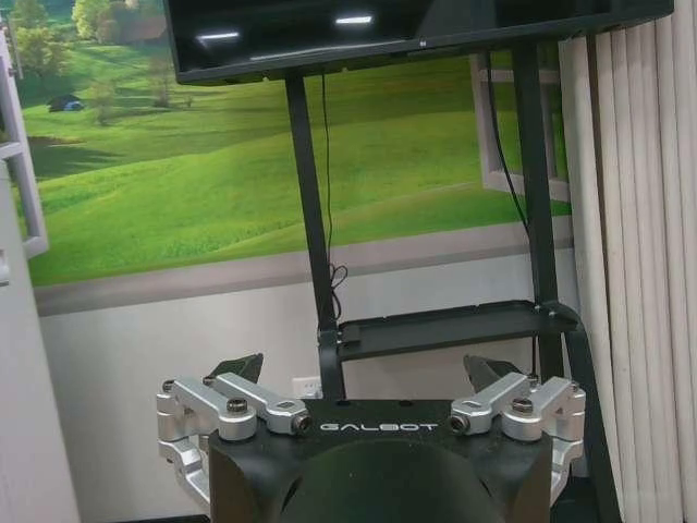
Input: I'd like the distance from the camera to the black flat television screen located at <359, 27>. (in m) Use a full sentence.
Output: Measured from the camera, the black flat television screen located at <359, 27> is 0.818m away.
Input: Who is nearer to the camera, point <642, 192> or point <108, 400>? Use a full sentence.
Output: Comparing point <642, 192> with point <108, 400>, the nearer to the camera is point <642, 192>.
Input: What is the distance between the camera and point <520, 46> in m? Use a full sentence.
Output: From the viewpoint of this photo, point <520, 46> is 0.897m away.
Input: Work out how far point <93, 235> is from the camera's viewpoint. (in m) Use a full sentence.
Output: Looking through the camera, point <93, 235> is about 1.151m away.
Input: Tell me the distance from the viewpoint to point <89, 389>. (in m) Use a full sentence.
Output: The camera is separated from point <89, 389> by 1.202m.
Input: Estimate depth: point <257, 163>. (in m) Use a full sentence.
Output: The distance between the lens and point <257, 163> is 1.110m.
